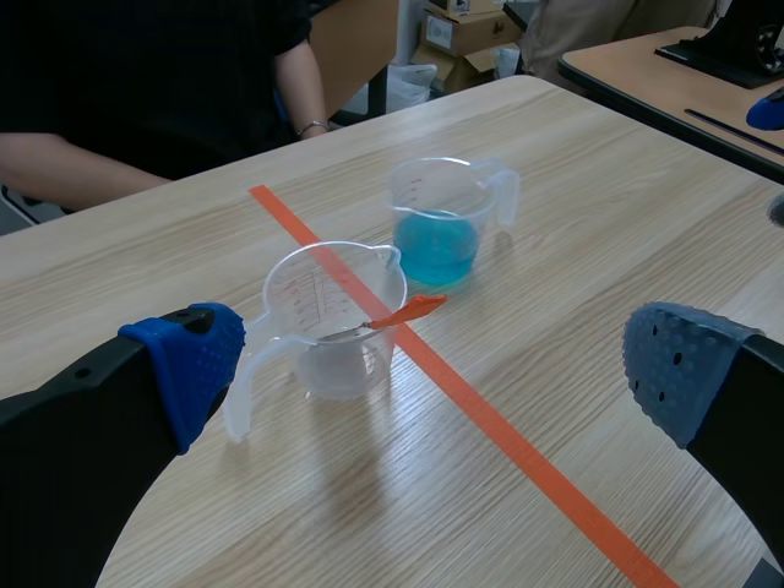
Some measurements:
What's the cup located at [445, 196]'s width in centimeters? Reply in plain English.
The breadth of the cup located at [445, 196] is about 10.8 cm.

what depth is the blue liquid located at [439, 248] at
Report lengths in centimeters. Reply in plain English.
From where the picture was taken, the blue liquid located at [439, 248] is about 40.8 cm away.

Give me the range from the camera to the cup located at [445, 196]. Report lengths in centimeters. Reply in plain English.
The distance from the camera to the cup located at [445, 196] comes out to 45.7 cm.

